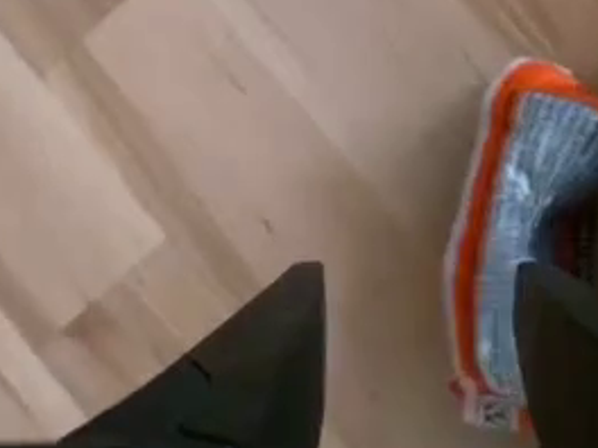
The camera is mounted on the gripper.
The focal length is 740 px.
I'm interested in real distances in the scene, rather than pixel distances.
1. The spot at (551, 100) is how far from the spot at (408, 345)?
Around 6.5 cm, point to point.
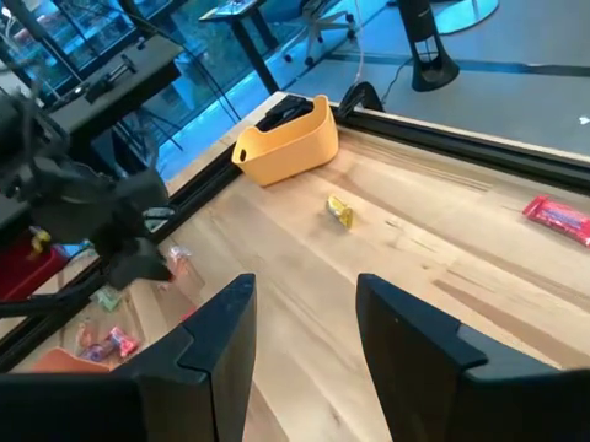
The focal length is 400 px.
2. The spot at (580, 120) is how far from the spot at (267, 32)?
Around 259.3 cm, point to point.
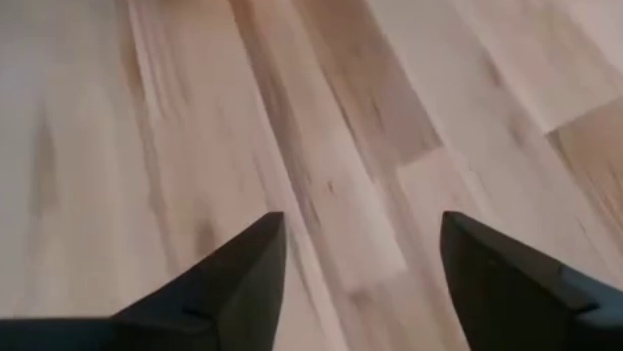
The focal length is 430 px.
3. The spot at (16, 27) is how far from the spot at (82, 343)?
Around 51.1 cm, point to point.
